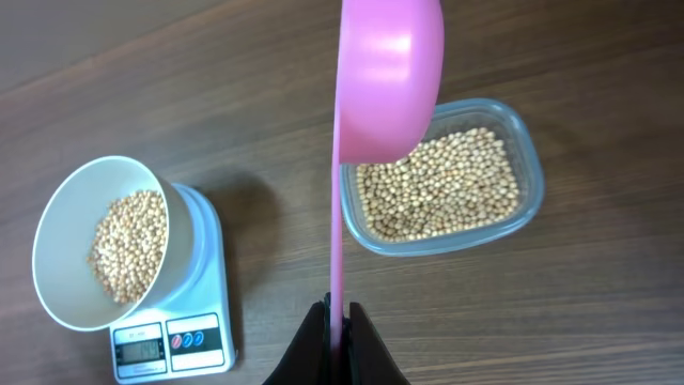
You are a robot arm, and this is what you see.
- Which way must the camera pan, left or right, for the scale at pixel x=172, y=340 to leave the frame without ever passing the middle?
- right
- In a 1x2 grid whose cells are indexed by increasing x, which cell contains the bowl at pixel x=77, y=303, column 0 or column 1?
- column 0
